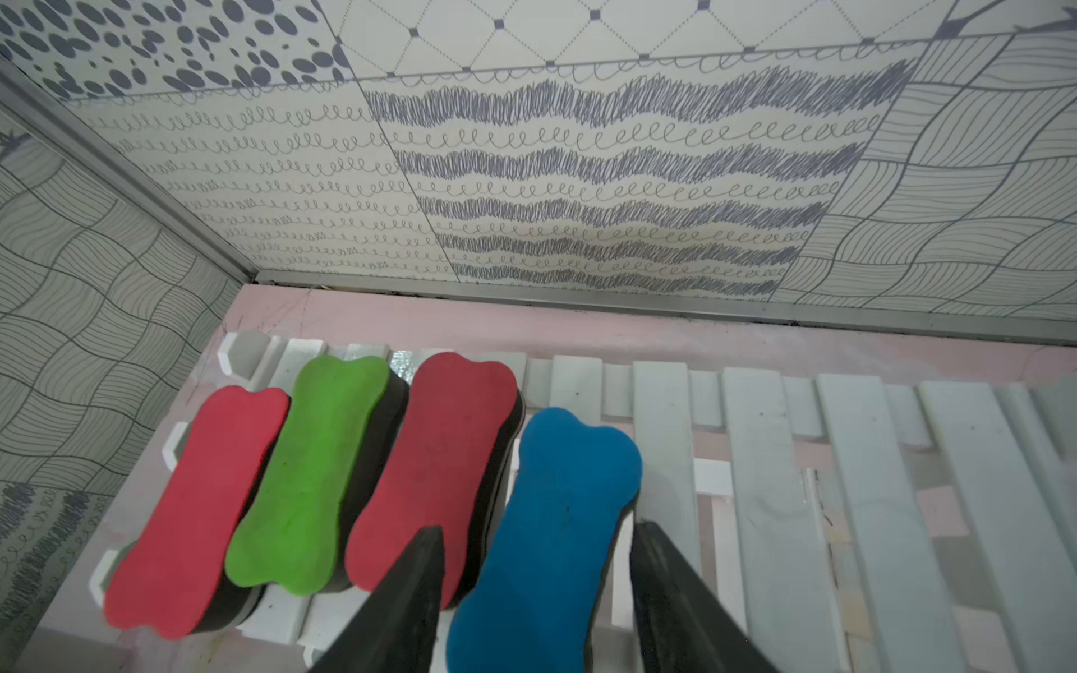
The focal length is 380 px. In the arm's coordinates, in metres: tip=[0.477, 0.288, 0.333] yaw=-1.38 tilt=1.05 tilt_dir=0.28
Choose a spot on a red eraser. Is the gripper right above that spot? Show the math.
Red eraser: at (170, 590)
Going straight down, the gripper lands at: (539, 548)
Gap right in the image ≈ -0.112 m
Gap up in the image ≈ -0.009 m
Image right, in the arm's axes = (cos(yaw), sin(yaw)) = (cos(-1.38), sin(-1.38)) = (0.190, -0.982)
Image up, in the arm's axes = (-sin(yaw), cos(yaw)) = (0.982, 0.190)
Move = gap right · image right + gap up · image up = -0.112 · (0.190, -0.982) + (-0.009) · (0.982, 0.190) = (-0.030, 0.108) m
New position = tip + move = (0.477, 0.288) + (-0.030, 0.108) = (0.447, 0.396) m
Distance to move = √((-0.030)² + 0.108²) = 0.112 m
Lined up (within 0.02 m)? 0.112 ≥ 0.02, so no
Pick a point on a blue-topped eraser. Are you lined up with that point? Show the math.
Blue-topped eraser: at (521, 625)
Going straight down, the gripper lands at: (539, 548)
Gap right in the image ≈ -0.004 m
Gap up in the image ≈ -0.016 m
Image right, in the arm's axes = (cos(yaw), sin(yaw)) = (cos(-1.38), sin(-1.38)) = (0.190, -0.982)
Image up, in the arm's axes = (-sin(yaw), cos(yaw)) = (0.982, 0.190)
Move = gap right · image right + gap up · image up = -0.004 · (0.190, -0.982) + (-0.016) · (0.982, 0.190) = (-0.016, 0.001) m
New position = tip + move = (0.477, 0.288) + (-0.016, 0.001) = (0.461, 0.289) m
Distance to move = √((-0.016)² + 0.001²) = 0.016 m
Lined up (within 0.02 m)? 0.016 < 0.02, so yes
